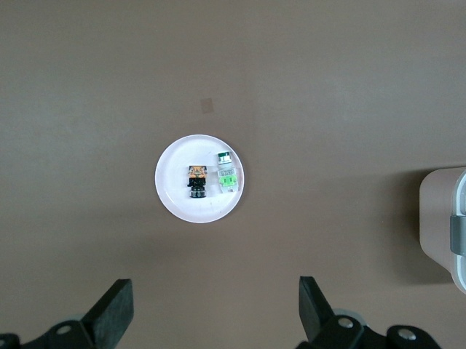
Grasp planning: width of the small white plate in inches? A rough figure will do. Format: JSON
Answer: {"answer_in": 7}
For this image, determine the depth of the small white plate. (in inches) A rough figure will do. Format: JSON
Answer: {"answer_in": 23}
